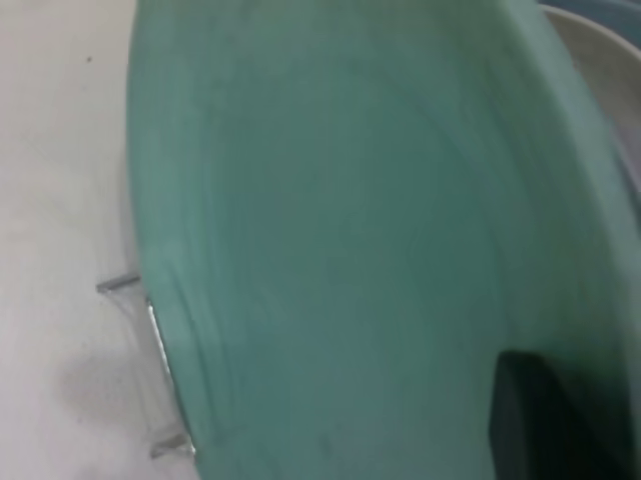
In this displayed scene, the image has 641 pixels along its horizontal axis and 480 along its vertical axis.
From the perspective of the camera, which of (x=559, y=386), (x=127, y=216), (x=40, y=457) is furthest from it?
(x=127, y=216)

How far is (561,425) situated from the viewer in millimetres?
96

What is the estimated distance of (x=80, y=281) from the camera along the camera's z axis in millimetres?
309

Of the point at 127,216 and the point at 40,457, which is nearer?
the point at 40,457

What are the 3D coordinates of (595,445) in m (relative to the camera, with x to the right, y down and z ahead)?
(0.042, 0.030, 0.091)

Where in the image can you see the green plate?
(341,229)

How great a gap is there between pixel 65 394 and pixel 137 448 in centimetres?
4.5

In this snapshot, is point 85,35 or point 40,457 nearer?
point 40,457

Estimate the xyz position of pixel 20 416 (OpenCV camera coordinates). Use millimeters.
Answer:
(-139, 81, 290)

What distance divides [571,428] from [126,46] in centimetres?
31.3

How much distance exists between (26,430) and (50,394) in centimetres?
1.9

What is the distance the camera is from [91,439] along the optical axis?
30.0cm

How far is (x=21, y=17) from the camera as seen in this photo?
12.49 inches

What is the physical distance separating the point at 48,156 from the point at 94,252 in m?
0.054

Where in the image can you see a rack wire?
(158,344)

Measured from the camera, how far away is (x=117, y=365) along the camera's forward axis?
0.310 m

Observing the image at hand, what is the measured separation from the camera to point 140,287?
0.320 meters

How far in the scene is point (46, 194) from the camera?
1.014 feet

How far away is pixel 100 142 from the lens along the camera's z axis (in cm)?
32.4
